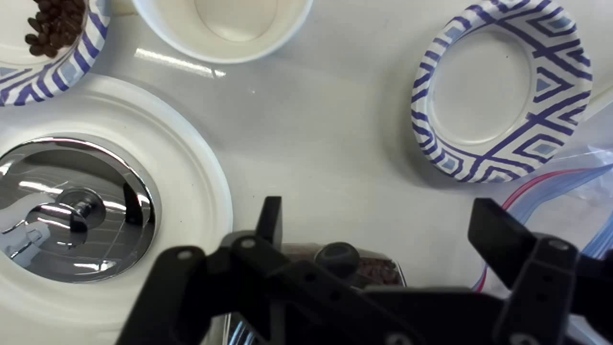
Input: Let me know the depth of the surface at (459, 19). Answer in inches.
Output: 10.1
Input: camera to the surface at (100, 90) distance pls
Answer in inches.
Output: 10.1
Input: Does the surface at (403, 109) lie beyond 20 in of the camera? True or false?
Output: False
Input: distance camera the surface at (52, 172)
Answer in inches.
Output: 10.9
